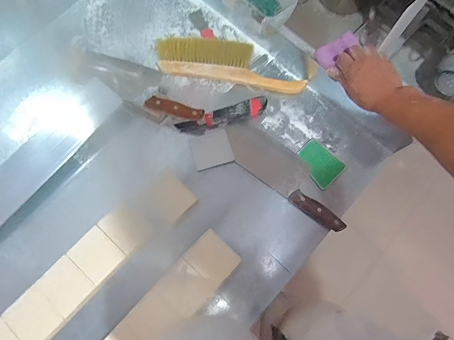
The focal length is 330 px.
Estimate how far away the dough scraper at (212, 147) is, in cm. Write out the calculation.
Opposite edges: (192, 156), (230, 144)
Real size across the line of sight ≈ 8.5 cm
Apparent size = √((230 - 192)² + (156 - 144)²) = 40 px
Depth = focal length × real size / apparent size = 330 × 8.5 / 40 = 70.1 cm
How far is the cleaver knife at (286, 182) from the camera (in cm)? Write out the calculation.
Opposite edges: (226, 135), (345, 224)
Real size across the line of sight ≈ 31.3 cm
Apparent size = √((345 - 226)² + (224 - 135)²) = 149 px
Depth = focal length × real size / apparent size = 330 × 31.3 / 149 = 69.3 cm
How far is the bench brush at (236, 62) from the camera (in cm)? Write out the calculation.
Opposite edges: (155, 46), (315, 73)
Real size across the line of sight ≈ 37.1 cm
Apparent size = √((315 - 155)² + (73 - 46)²) = 162 px
Depth = focal length × real size / apparent size = 330 × 37.1 / 162 = 75.6 cm
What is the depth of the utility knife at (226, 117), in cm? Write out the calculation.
Opposite edges: (179, 132), (267, 102)
Real size across the line of sight ≈ 20.3 cm
Apparent size = √((267 - 179)² + (132 - 102)²) = 93 px
Depth = focal length × real size / apparent size = 330 × 20.3 / 93 = 72.0 cm
